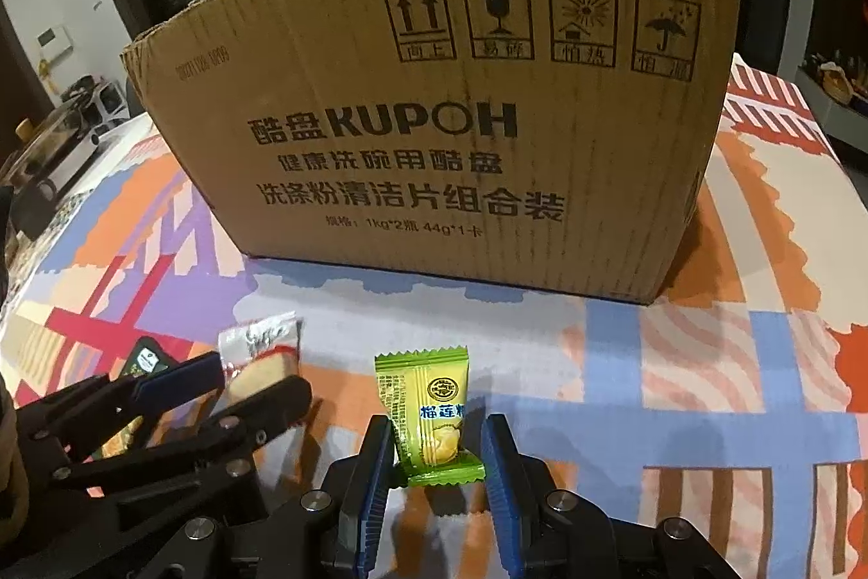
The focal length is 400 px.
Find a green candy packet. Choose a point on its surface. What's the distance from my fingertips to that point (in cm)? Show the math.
Where the fingertips would meet: pixel (440, 428), depth ≈ 12.9 cm
Green candy packet: pixel (422, 388), depth ≈ 12.3 cm
Forward = object depth − fingertip depth = 12.3 − 12.9 = -0.6 cm
Right of the fingertips ≈ -0.6 cm
Down from the fingertips ≈ -1.5 cm
Straight-line distance = √(forward² + right² + down²) = √((-0.6)² + (-0.6)² + (-1.5)²) = 1.7 cm
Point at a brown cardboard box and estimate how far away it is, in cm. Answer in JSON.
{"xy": [457, 95], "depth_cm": 10.3}
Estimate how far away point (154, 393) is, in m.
0.140
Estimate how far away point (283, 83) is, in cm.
11.0
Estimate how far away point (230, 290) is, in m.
0.216
